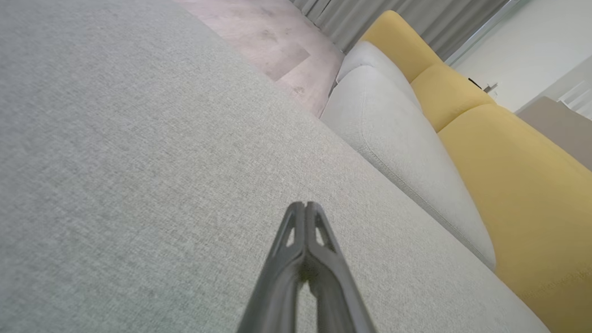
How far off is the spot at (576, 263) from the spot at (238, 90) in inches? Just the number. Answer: 33.9
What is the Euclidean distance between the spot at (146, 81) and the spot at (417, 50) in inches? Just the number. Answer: 109.1
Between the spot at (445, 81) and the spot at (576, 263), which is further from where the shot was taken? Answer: spot at (445, 81)
